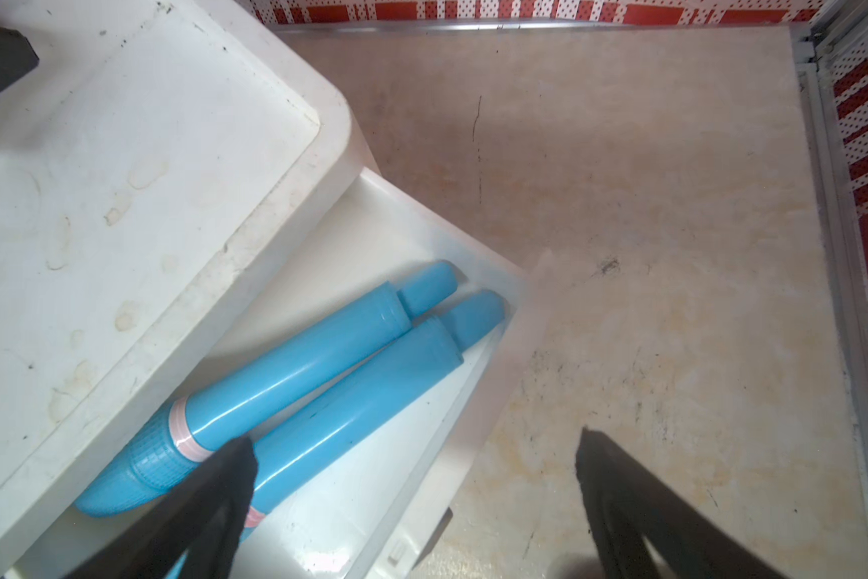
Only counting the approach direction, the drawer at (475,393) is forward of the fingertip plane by 5.1 cm.
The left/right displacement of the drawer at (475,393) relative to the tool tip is 2.7 cm to the right.
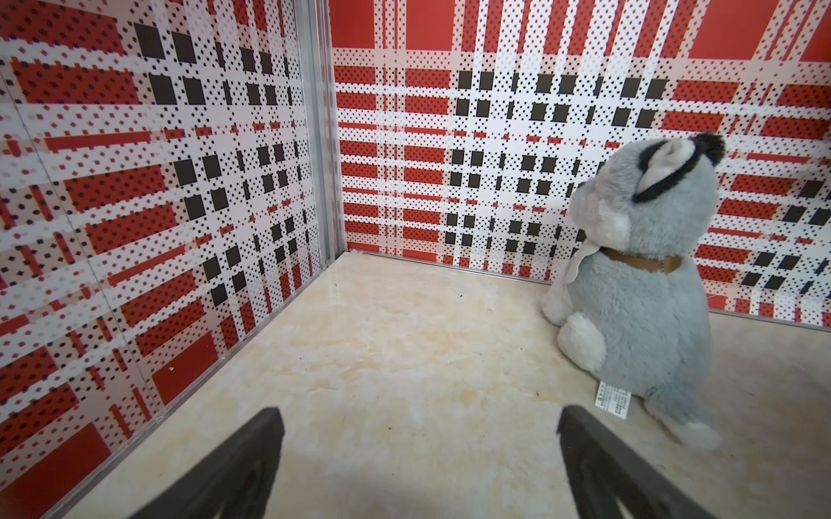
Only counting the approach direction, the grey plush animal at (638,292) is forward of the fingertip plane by 16.6 cm.
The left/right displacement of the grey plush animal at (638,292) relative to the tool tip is 20.4 cm to the right.
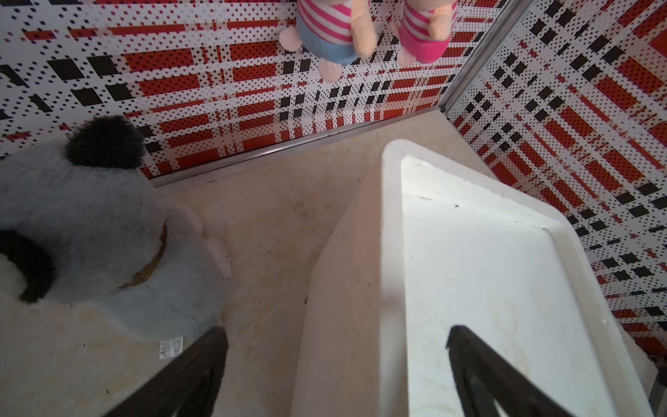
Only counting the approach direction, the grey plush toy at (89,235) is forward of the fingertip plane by 7.2 cm.
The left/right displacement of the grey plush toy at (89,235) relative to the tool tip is 16.9 cm to the left.
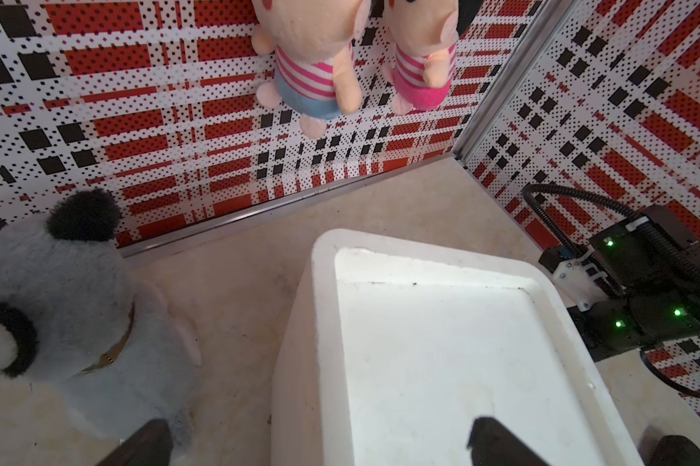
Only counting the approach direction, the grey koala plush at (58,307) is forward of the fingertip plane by 11.1 cm.
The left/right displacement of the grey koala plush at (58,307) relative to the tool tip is 17.3 cm to the left.
